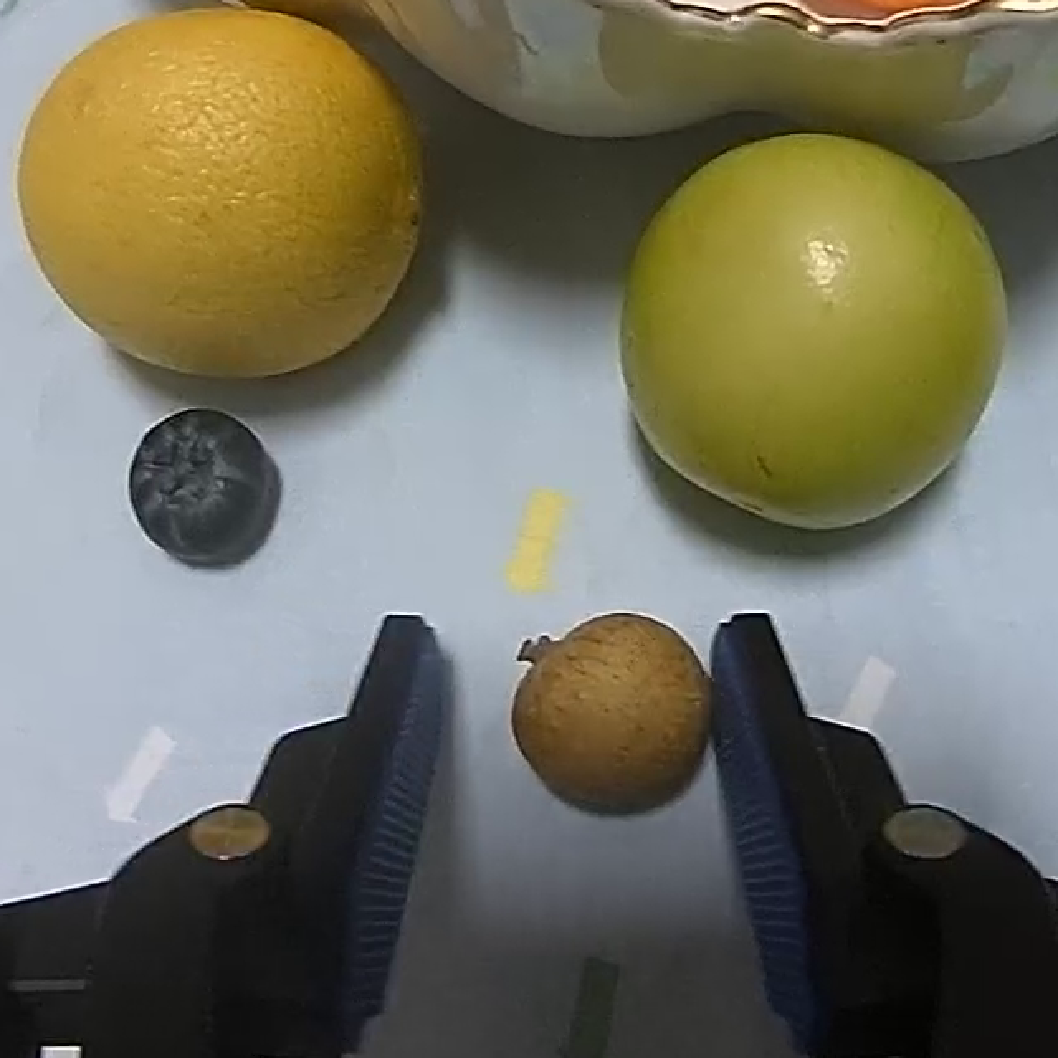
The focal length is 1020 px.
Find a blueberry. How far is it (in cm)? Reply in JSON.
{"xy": [204, 490], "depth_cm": 13.2}
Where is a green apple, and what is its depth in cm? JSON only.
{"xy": [810, 303], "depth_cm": 10.5}
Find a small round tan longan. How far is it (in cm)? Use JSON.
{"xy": [607, 706], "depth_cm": 10.8}
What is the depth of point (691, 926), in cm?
11.0
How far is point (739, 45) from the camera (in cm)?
10.8
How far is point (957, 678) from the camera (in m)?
0.122
